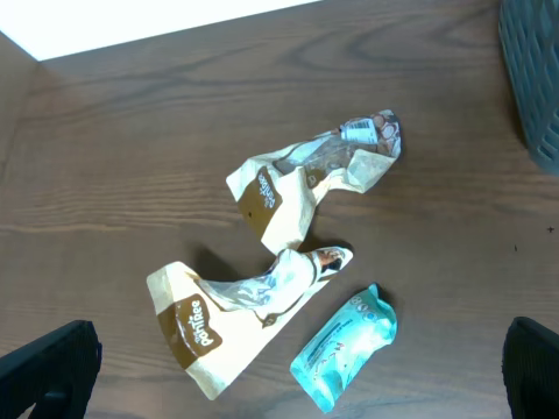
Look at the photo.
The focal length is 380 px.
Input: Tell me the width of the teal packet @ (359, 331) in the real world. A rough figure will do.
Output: The teal packet @ (359, 331): about 5 centimeters.
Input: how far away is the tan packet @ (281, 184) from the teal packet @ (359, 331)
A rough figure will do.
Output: 17 centimeters or so.
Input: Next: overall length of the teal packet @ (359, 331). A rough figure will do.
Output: That's around 11 centimeters.
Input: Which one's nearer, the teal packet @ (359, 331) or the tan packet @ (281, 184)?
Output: The teal packet, by the look of it.
